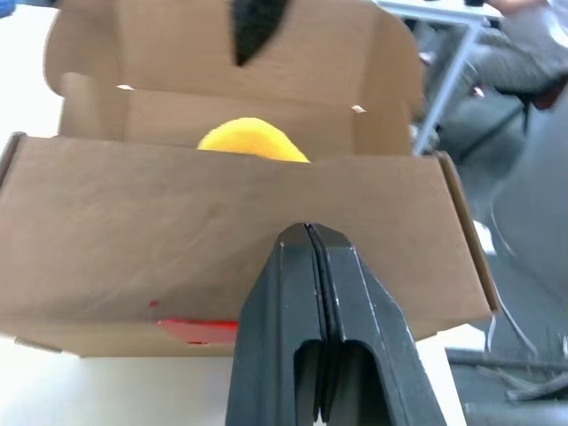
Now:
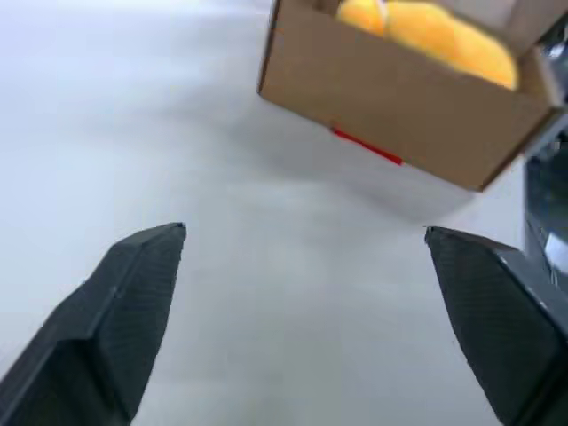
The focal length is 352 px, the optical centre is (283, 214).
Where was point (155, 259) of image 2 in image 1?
on the gripper
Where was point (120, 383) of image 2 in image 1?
on the gripper
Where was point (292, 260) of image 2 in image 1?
out of view
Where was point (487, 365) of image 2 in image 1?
on the gripper
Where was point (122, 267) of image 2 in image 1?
on the gripper
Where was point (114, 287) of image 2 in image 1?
on the gripper
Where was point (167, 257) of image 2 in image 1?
on the gripper
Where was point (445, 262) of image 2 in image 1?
on the gripper
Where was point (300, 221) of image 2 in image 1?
out of view
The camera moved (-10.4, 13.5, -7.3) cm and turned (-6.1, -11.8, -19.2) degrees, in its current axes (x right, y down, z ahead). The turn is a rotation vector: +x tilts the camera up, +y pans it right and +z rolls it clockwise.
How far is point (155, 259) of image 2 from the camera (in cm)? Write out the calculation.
Same point in image 1: it moves with the camera, so can't triangulate
Depth by eye ≈ 7.9 cm
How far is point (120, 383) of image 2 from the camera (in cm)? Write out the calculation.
Same point in image 1: it moves with the camera, so can't triangulate
Depth by eye ≈ 6.3 cm
